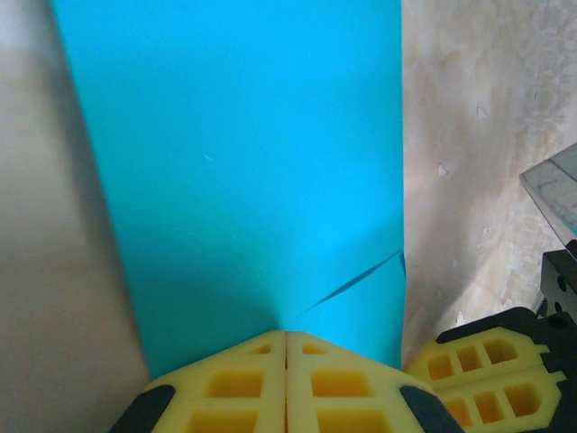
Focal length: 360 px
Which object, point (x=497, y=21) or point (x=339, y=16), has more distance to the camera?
point (x=497, y=21)
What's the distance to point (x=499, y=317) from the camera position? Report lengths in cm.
14.6
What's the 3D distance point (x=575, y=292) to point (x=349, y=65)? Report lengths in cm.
12.1
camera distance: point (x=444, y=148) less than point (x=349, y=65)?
No.
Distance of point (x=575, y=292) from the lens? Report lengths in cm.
13.3
